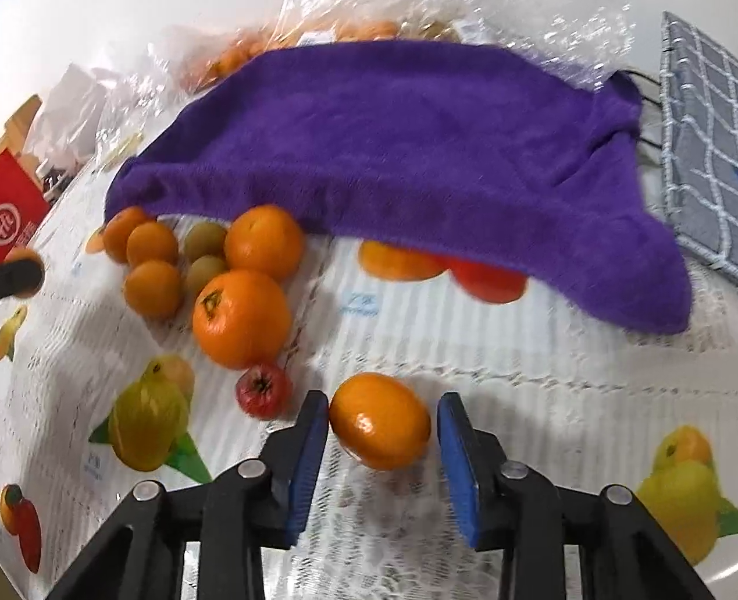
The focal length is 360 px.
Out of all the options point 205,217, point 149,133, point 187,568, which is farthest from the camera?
point 149,133

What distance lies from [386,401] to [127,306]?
7.01 inches

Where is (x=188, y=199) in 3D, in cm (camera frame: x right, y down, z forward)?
(-12.1, -6.7, 21.2)

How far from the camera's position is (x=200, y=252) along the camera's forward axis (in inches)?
6.95

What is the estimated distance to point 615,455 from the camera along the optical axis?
0.10 meters

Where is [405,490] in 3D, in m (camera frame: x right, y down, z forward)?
(0.012, 0.068, 0.115)

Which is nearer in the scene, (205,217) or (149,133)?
(205,217)

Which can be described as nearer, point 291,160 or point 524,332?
point 524,332

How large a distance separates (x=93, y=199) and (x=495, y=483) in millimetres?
410

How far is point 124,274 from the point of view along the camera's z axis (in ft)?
0.67

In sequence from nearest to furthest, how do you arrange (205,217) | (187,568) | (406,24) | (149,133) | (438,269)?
(187,568), (438,269), (205,217), (406,24), (149,133)

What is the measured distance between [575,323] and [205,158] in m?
0.28

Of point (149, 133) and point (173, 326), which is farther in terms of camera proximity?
point (149, 133)

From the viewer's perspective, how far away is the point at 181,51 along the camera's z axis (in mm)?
319

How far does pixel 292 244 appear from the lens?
0.17m

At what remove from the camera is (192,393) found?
0.15 metres

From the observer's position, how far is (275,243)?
15.9cm

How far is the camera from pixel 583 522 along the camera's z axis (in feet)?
0.19

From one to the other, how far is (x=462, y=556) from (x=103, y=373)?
0.20 m

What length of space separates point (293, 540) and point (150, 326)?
160 mm

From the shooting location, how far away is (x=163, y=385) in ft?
0.50

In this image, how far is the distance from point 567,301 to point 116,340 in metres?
0.24

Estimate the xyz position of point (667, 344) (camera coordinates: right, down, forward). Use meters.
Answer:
(0.138, 0.019, 0.122)
